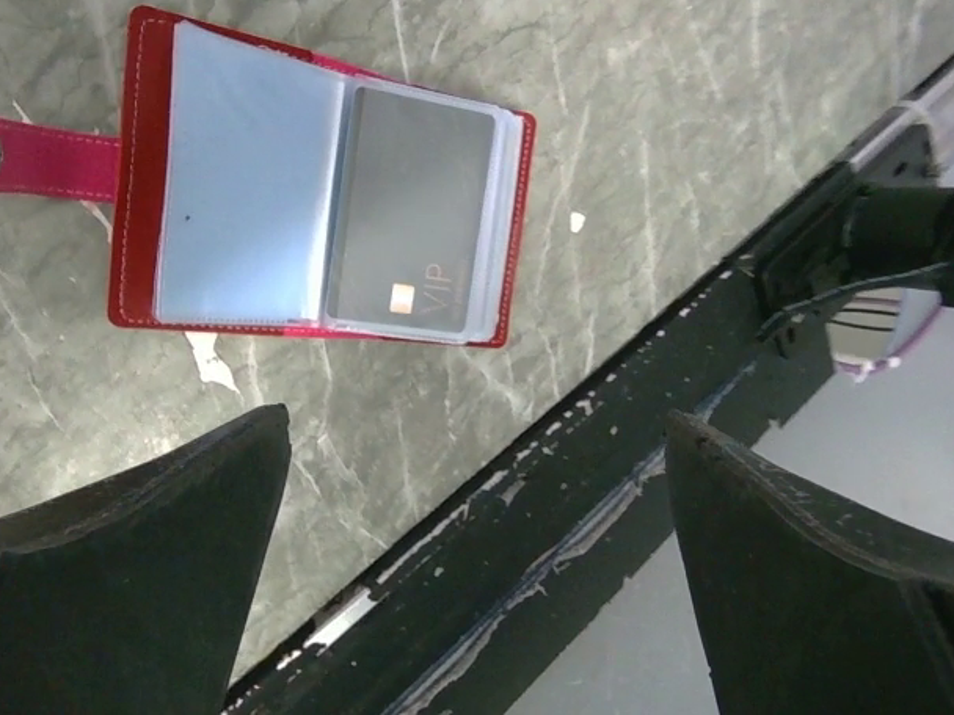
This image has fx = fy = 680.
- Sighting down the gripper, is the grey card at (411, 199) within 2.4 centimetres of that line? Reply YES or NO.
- NO
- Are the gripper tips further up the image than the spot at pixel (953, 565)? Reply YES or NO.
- YES
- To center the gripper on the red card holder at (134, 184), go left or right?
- left
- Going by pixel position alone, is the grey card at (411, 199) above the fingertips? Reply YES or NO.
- YES
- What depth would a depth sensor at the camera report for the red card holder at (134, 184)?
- 21.7 centimetres
